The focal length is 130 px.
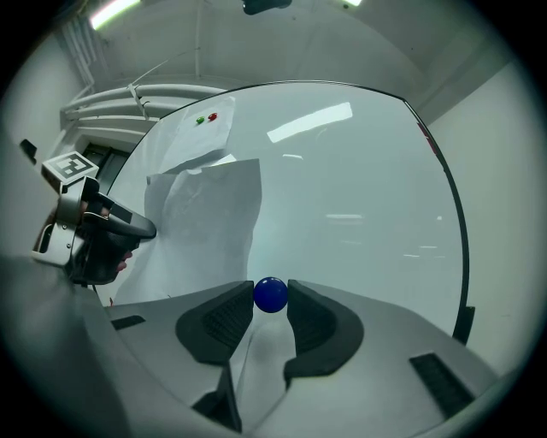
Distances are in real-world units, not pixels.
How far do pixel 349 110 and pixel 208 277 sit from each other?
0.40 metres

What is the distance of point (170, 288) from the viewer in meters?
0.14

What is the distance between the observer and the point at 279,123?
0.737 feet

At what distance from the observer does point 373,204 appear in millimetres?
138

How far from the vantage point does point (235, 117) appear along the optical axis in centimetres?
26.8

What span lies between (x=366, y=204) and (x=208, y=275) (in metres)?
0.21

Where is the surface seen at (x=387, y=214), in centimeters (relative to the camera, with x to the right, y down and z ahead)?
(14.1, -0.3, 12.9)

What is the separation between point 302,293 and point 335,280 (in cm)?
5.7

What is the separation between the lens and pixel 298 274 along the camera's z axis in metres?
0.13

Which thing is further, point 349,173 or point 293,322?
point 349,173

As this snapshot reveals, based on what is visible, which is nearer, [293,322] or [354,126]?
[293,322]

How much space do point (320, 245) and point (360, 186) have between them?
0.10 m

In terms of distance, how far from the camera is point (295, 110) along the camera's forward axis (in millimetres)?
236

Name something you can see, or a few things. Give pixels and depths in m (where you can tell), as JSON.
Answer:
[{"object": "sheet", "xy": [208, 223]}, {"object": "small blue round magnet", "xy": [271, 295], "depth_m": 0.098}]

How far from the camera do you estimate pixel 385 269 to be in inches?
4.32

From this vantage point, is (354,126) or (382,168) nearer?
(382,168)

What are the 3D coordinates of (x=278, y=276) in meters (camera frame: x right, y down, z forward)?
(0.005, 0.064, 0.129)

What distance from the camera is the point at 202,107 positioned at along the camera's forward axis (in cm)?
36.5
